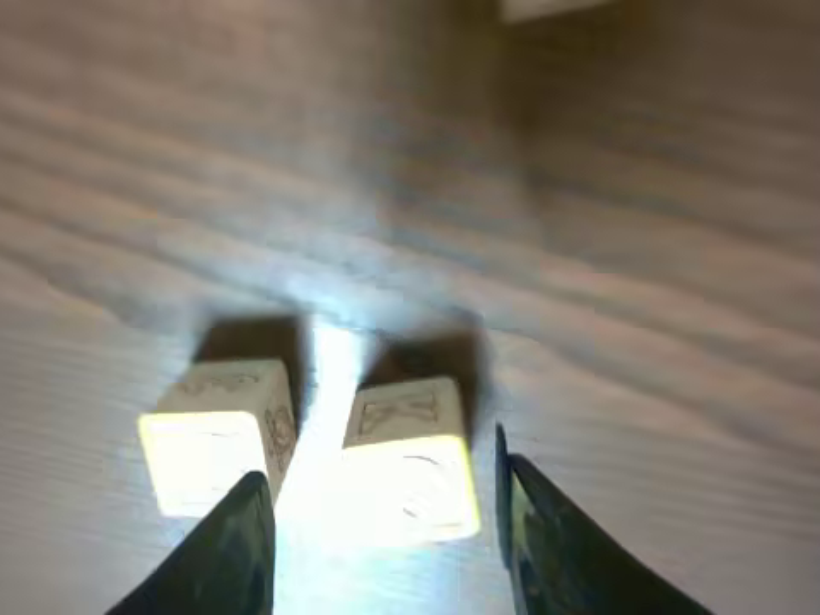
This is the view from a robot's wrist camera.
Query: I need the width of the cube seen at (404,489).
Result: 0.031 m
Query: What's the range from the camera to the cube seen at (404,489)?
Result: 0.135 m
